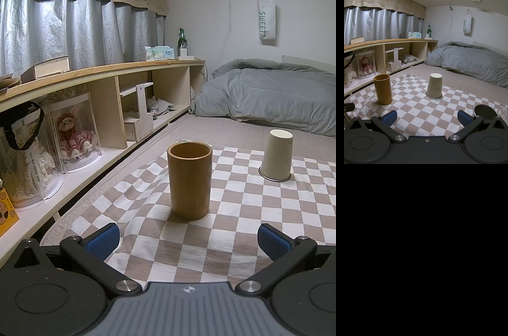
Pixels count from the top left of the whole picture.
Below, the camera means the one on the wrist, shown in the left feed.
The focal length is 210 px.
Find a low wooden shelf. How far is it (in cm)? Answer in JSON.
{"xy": [91, 69], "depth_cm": 45.3}
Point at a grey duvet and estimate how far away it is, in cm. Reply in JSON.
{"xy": [301, 103], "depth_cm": 98.4}
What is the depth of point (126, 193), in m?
0.473
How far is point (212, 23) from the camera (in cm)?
122.2
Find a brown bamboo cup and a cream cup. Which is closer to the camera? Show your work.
Brown bamboo cup: pixel (190, 180), depth ≈ 31.9 cm
Cream cup: pixel (277, 155), depth ≈ 44.0 cm
Comparison: 31.9 < 44.0
Answer: brown bamboo cup
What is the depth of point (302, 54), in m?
1.127
